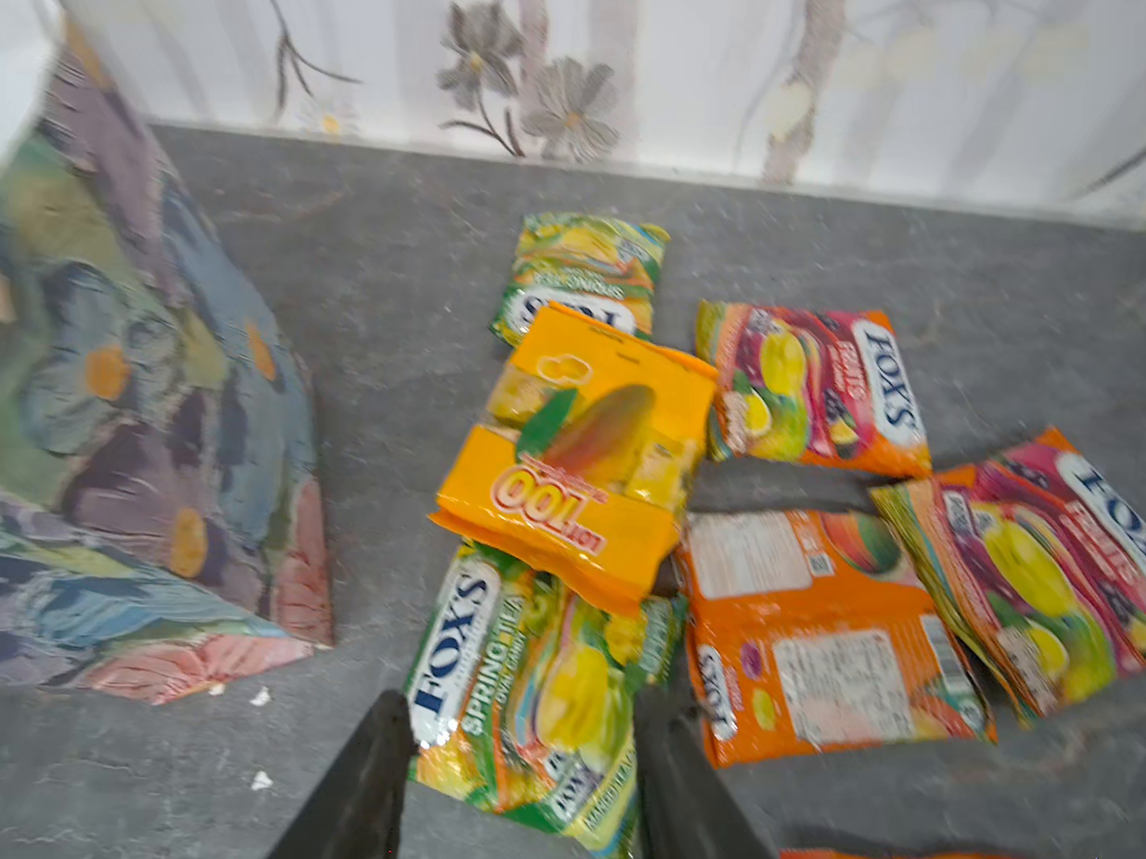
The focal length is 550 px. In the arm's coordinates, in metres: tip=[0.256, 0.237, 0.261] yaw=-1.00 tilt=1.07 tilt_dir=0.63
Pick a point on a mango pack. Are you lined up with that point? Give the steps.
Mango pack: pixel (586, 463)
Going straight down, the gripper lands at: (559, 777)
Offset right in the image ≈ 0.025 m
Offset up in the image ≈ 0.150 m
Image right, in the arm's axes = (cos(yaw), sin(yaw)) = (cos(-1.00), sin(-1.00)) = (0.540, -0.841)
Image up, in the arm's axes = (-sin(yaw), cos(yaw)) = (0.841, 0.540)
Move = offset right · image right + offset up · image up = 0.025 · (0.540, -0.841) + 0.150 · (0.841, 0.540) = (0.140, 0.060) m
New position = tip + move = (0.256, 0.237) + (0.140, 0.060) = (0.396, 0.297) m
Length of the move = √(0.140² + 0.060²) = 0.152 m
Lined up (within 0.02 m)? 0.152 ≥ 0.02, so no
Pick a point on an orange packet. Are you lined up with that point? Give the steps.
Orange packet: pixel (828, 631)
Going straight down, the gripper lands at: (559, 777)
Offset right in the image ≈ 0.151 m
Offset up in the image ≈ 0.062 m
Image right, in the arm's axes = (cos(yaw), sin(yaw)) = (cos(-1.00), sin(-1.00)) = (0.540, -0.841)
Image up, in the arm's axes = (-sin(yaw), cos(yaw)) = (0.841, 0.540)
Move = offset right · image right + offset up · image up = 0.151 · (0.540, -0.841) + 0.062 · (0.841, 0.540) = (0.134, -0.094) m
New position = tip + move = (0.256, 0.237) + (0.134, -0.094) = (0.390, 0.143) m
Length of the move = √(0.134² + (-0.094)²) = 0.164 m
Lined up (within 0.02 m)? 0.164 ≥ 0.02, so no
